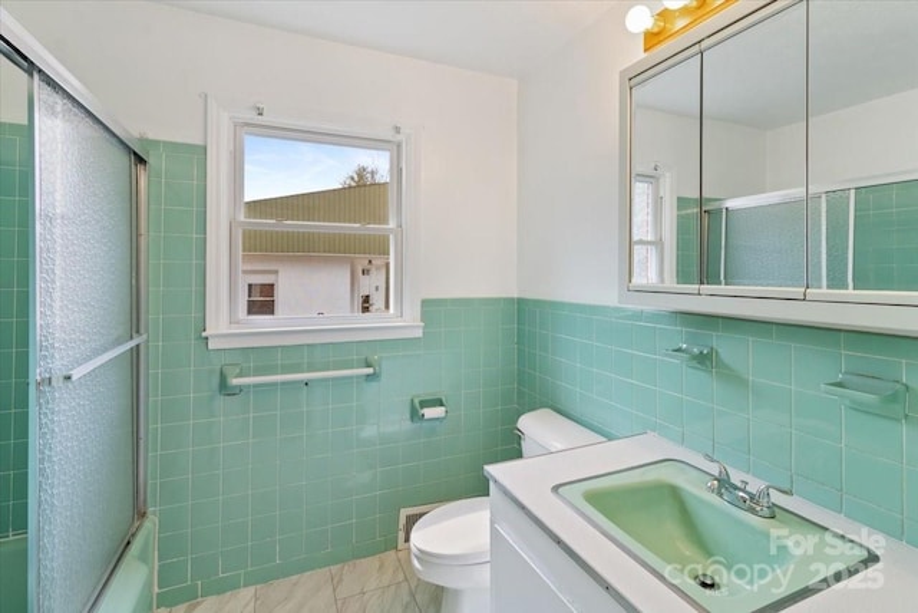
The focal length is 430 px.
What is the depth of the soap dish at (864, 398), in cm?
93.2
